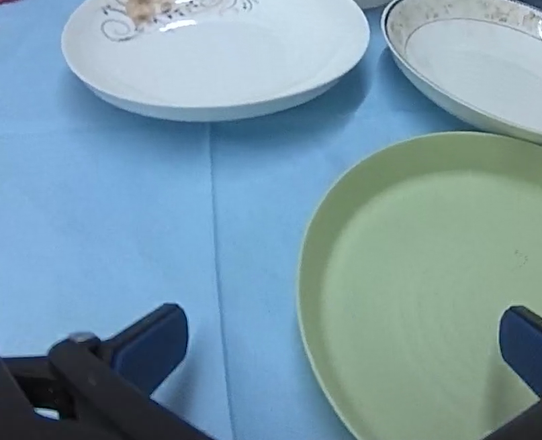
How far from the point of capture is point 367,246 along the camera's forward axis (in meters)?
0.203

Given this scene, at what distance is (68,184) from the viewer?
0.220 metres

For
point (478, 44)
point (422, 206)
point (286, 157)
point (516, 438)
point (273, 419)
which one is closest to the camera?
point (516, 438)

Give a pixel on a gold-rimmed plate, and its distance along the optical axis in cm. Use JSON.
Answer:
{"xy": [511, 66], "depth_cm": 30.6}

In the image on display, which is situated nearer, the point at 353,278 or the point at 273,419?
the point at 273,419

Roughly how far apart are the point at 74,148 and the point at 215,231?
0.296 ft

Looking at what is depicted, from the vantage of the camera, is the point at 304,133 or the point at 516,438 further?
the point at 304,133

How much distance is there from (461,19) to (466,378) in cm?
26.8

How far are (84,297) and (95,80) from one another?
116 millimetres

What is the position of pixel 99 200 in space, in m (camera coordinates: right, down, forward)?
(-0.077, -0.008, 0.215)

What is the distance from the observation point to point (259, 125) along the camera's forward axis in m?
0.252

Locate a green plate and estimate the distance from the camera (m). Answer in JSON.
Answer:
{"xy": [477, 273], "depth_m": 0.196}

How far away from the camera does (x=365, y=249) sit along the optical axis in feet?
0.664

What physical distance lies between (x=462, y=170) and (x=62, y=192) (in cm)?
19.0

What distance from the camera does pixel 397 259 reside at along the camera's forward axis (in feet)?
0.655

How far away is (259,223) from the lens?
8.29 inches

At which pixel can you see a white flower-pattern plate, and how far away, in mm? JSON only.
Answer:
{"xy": [215, 45], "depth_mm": 301}

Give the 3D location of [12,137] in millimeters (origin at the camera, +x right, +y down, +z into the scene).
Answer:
(-140, -41, 240)

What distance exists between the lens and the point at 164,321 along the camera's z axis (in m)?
0.133

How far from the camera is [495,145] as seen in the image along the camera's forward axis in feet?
0.739
